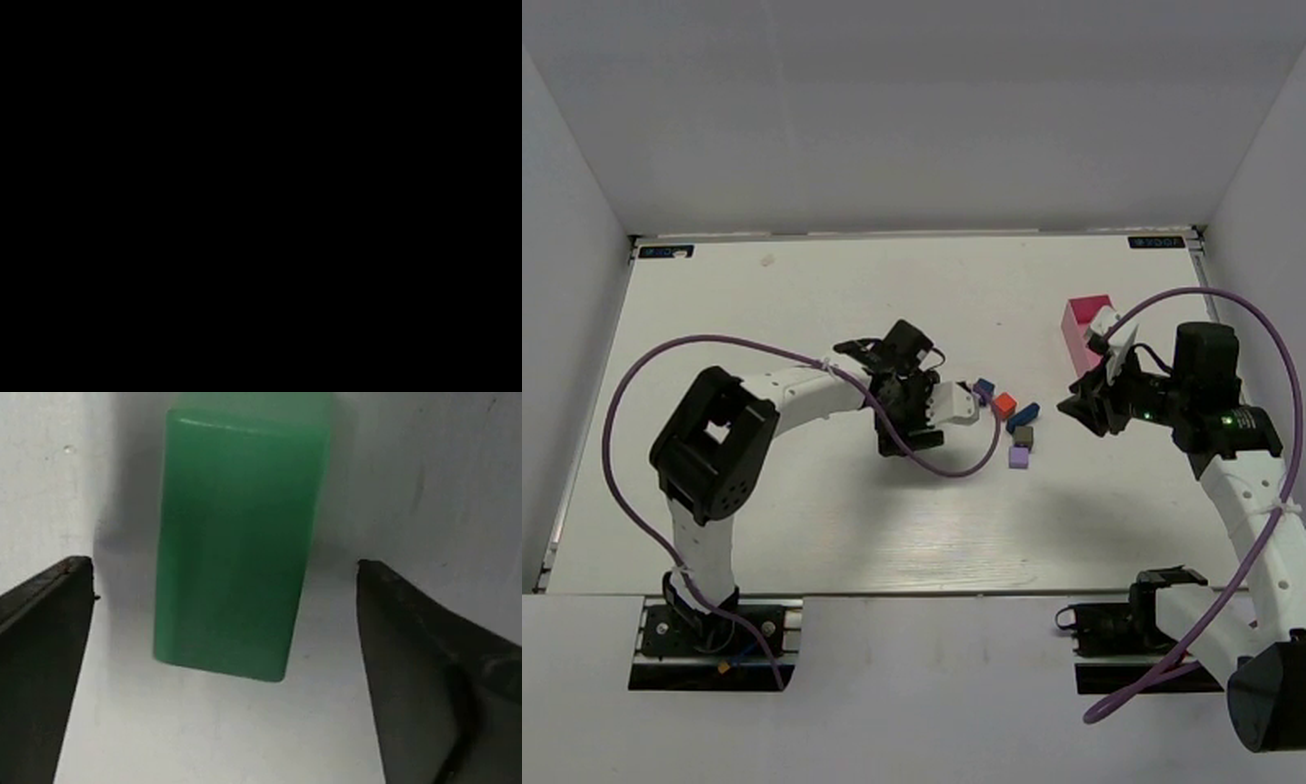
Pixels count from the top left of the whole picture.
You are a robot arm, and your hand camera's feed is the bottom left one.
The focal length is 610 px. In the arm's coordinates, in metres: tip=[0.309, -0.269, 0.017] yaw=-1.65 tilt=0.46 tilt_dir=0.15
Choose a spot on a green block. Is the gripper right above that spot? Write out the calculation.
Green block: pixel (238, 522)
Going straight down, the gripper lands at: (221, 572)
Offset right in the picture: about 0.007 m
Offset up in the picture: about 0.027 m
Picture right, in the arm's axes = (cos(yaw), sin(yaw)) = (cos(-1.65), sin(-1.65)) = (-0.079, -0.997)
Picture up, in the arm's axes = (-sin(yaw), cos(yaw)) = (0.997, -0.079)
Move = offset right * picture right + offset up * picture up = 0.007 * (-0.079, -0.997) + 0.027 * (0.997, -0.079) = (0.026, -0.009) m
Goal = tip + move = (0.309, -0.269) + (0.026, -0.009) = (0.335, -0.278) m
Length of the move = sqrt(0.026^2 + (-0.009)^2) = 0.028 m
Lined up (within 0.02 m)? 0.028 >= 0.02, so no
